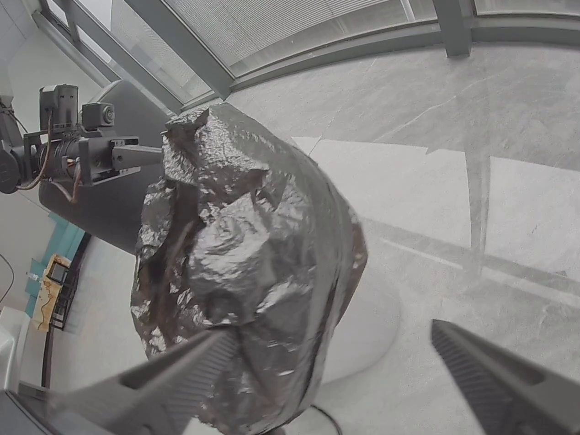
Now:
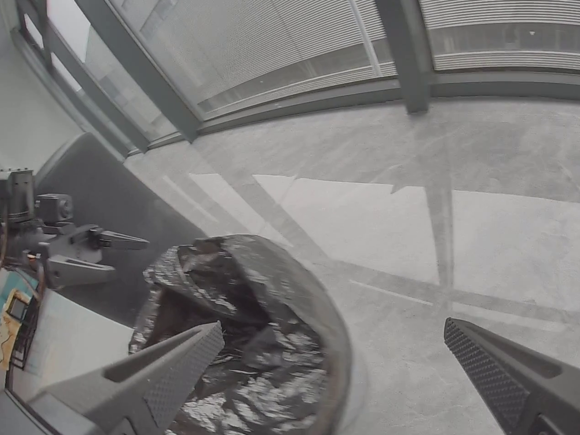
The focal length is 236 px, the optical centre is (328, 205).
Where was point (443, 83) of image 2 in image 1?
[485, 27]
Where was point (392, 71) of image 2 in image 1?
[432, 16]
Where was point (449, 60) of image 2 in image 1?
[491, 9]
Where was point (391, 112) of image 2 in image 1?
[430, 56]
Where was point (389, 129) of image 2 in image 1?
[428, 72]
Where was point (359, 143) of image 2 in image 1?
[396, 87]
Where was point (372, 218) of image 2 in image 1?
[409, 157]
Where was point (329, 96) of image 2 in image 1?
[364, 43]
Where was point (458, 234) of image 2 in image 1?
[499, 173]
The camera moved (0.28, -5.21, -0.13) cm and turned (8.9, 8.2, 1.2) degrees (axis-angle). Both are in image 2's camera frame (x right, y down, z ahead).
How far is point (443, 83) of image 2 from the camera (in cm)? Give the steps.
Same point in image 1: (485, 27)
Lens distortion: too large to triangulate
Depth by eye ≈ 59.0 cm
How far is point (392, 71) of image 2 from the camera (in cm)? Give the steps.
Same point in image 1: (432, 16)
Lens distortion: too large to triangulate
Depth by eye ≈ 71.1 cm
